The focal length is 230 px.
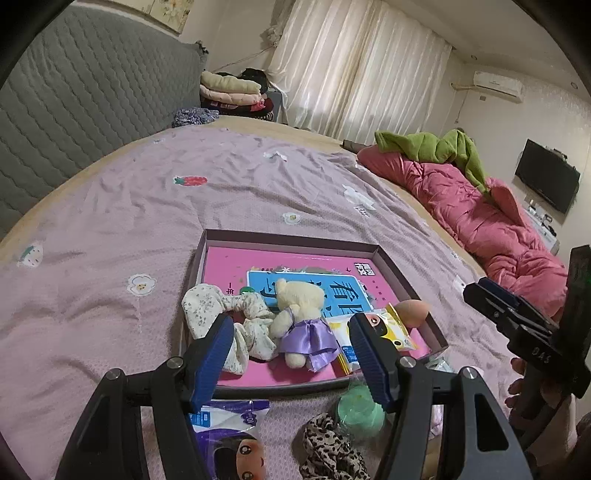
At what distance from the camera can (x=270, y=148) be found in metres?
0.760

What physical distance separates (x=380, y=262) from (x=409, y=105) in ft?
10.184

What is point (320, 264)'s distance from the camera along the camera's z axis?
0.357 metres

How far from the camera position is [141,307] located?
20.9cm

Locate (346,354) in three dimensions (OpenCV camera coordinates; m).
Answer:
(0.055, 0.098, 0.213)

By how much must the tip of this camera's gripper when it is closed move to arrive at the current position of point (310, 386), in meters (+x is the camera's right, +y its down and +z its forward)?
(0.015, 0.070, 0.034)

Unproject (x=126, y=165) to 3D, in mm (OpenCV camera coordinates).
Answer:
(-428, -238, 430)

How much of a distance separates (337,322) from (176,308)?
184 millimetres

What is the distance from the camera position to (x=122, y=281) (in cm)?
21.8

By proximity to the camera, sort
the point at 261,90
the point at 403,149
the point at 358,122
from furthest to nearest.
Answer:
the point at 358,122 → the point at 261,90 → the point at 403,149

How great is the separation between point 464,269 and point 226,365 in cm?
61.5

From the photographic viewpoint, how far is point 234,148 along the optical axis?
2.168ft

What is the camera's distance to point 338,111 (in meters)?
2.296

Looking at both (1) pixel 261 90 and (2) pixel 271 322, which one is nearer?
(2) pixel 271 322

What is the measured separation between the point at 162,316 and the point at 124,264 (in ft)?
0.324

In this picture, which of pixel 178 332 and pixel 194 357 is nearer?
pixel 194 357

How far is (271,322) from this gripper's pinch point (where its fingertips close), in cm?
10.2

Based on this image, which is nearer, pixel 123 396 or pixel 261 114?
pixel 123 396

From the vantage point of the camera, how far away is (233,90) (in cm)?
134.3

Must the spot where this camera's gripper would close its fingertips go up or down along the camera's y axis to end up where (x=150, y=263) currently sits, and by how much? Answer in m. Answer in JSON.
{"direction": "up", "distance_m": 0.028}

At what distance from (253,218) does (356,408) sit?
1.116ft

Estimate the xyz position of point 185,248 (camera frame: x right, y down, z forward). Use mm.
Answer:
(-154, -14, 300)

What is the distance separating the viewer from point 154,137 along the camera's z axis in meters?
0.640

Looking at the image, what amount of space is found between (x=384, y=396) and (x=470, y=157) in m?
1.253

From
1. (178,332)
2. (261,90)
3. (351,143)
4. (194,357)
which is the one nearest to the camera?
(194,357)

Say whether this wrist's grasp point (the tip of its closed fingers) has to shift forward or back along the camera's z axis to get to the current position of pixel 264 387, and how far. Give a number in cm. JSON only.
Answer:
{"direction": "forward", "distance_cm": 2.6}

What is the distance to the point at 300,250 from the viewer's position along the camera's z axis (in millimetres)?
367
